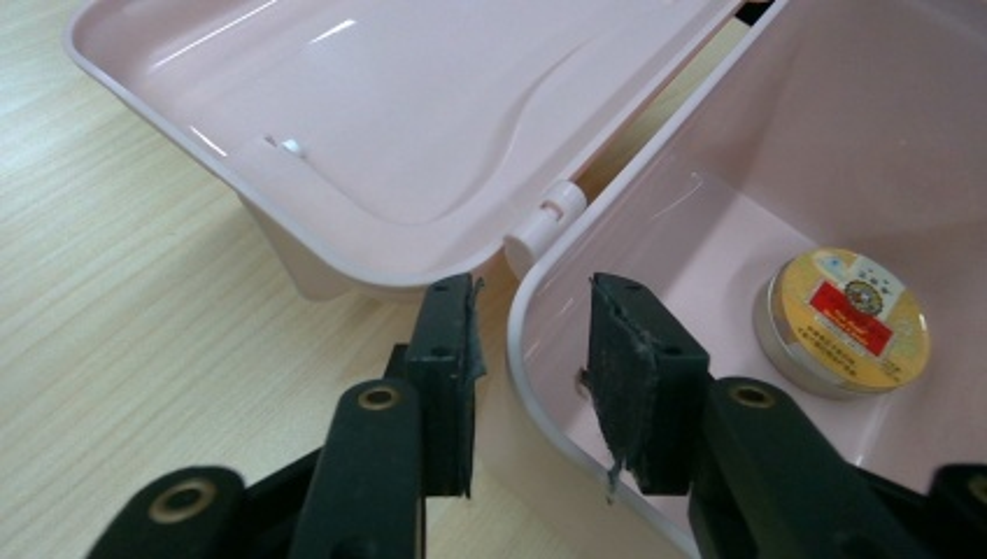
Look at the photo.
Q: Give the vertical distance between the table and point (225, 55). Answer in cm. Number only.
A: 8.4
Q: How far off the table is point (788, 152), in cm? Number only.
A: 4.0
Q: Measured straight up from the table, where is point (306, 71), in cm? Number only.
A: 8.7
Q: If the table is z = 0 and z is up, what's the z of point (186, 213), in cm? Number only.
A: 0.0
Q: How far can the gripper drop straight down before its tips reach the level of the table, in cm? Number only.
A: 11.7
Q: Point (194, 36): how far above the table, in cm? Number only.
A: 8.5
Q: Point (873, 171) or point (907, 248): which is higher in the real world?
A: point (873, 171)
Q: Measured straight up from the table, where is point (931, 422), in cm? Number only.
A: 2.7
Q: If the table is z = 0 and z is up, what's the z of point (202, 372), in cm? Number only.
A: 0.0
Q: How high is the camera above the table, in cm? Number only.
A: 22.1
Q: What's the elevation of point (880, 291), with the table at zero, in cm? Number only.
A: 2.9
